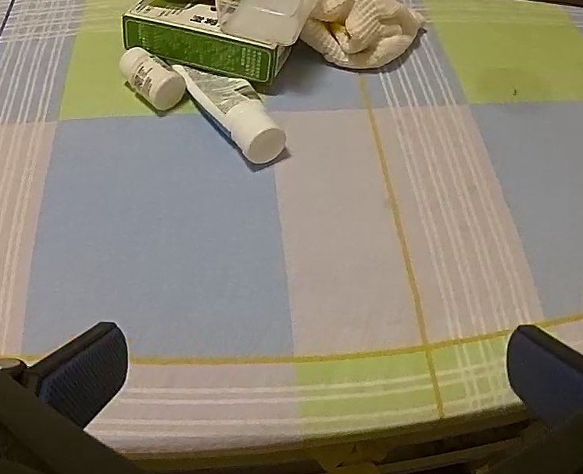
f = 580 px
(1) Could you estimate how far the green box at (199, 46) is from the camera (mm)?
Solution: 385 millimeters
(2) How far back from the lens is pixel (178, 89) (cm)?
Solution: 38.1 centimeters
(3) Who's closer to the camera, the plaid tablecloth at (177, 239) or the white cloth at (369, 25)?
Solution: the plaid tablecloth
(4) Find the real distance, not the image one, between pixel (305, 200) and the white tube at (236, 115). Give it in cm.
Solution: 6.9 centimeters
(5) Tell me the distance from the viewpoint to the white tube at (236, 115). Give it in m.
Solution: 0.359 meters
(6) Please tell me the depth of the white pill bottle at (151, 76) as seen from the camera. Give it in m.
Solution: 0.372 meters
